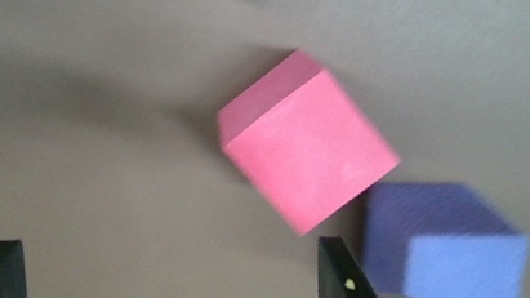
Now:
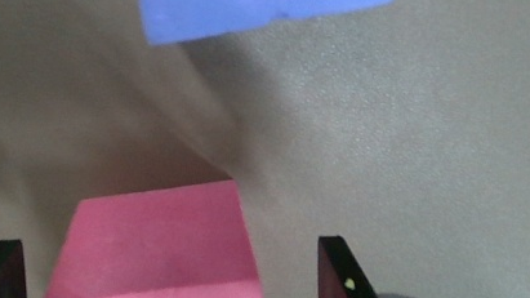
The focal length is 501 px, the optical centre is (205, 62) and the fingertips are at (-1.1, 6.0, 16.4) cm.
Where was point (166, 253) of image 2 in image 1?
[273, 93]
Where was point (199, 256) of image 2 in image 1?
[292, 83]
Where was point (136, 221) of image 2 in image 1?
[252, 97]
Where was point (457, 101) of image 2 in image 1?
out of view
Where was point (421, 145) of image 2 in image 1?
out of view
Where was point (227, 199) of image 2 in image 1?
[298, 57]
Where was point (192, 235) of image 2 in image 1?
[285, 80]
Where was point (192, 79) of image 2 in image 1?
[240, 4]
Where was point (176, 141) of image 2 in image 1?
[251, 45]
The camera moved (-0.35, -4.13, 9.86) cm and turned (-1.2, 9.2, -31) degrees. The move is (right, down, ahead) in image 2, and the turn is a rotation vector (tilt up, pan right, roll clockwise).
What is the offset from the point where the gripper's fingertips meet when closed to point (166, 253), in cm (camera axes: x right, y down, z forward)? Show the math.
In image 1: (273, 93)
Lens distortion: small
Without the rotation = (273, 93) rotated by (1.2, -9.2, 31) degrees = (173, 92)
Disparity in y = 92 − 253 = -161 px
Pixels from centre = 92 − 62 = 30 px
Depth = (focal length × move down − pixels from centre × move ahead) ÷ disparity = (501 × (-4.13) − 30 × 9.86) ÷ (-161) = (-2069.13 − 295.8) ÷ (-161) = -2364.93 ÷ (-161) = 14.7 cm
Right of the camera = (x − centre x) × depth ÷ focal length = (166 − 205) × 14.7 ÷ 501 = -1.1 cm
Down from the camera = (y − centre y) × depth ÷ focal length = (253 − 62) × 14.7 ÷ 501 = 5.6 cm
From the fingertips = (right, down, depth) − fingertips = (-1.1, 5.6, 14.7) − (-1.1, 6.0, 16.4) = (0.0, -0.4, -1.7) cm
If I closed now, would that point be between the fingertips? yes
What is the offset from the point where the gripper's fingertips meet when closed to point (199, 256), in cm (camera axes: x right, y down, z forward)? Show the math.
In image 1: (292, 83)
Lens distortion: small
Without the rotation = (292, 83) rotated by (1.2, -9.2, 31) degrees = (194, 93)
Disparity in y = 93 − 256 = -163 px
Pixels from centre = 93 − 62 = 31 px
Depth = (focal length × move down − pixels from centre × move ahead) ÷ disparity = (501 × (-4.13) − 31 × 9.86) ÷ (-163) = (-2069.13 − 305.66) ÷ (-163) = -2374.79 ÷ (-163) = 14.6 cm
Right of the camera = (x − centre x) × depth ÷ focal length = (199 − 205) × 14.6 ÷ 501 = -0.2 cm
Down from the camera = (y − centre y) × depth ÷ focal length = (256 − 62) × 14.6 ÷ 501 = 5.7 cm
From the fingertips = (right, down, depth) − fingertips = (-0.2, 5.7, 14.6) − (-1.1, 6.0, 16.4) = (0.9, -0.3, -1.8) cm
If I closed now, would that point be between the fingertips? yes
